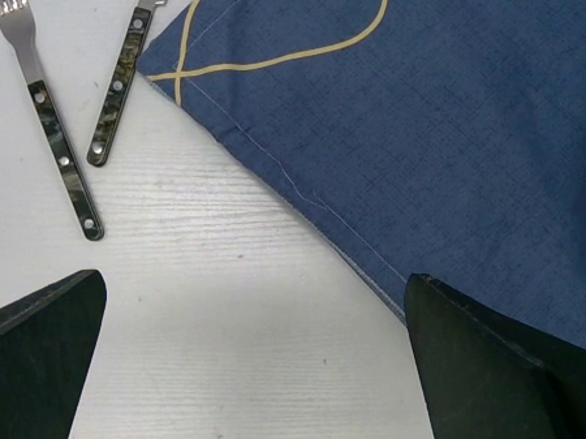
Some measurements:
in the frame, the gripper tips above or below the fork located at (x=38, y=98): below
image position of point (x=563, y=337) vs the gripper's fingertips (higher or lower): lower
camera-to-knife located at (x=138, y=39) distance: 35.3 cm
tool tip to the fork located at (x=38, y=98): 26.9 cm
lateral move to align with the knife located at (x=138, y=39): 9.0 cm to the left
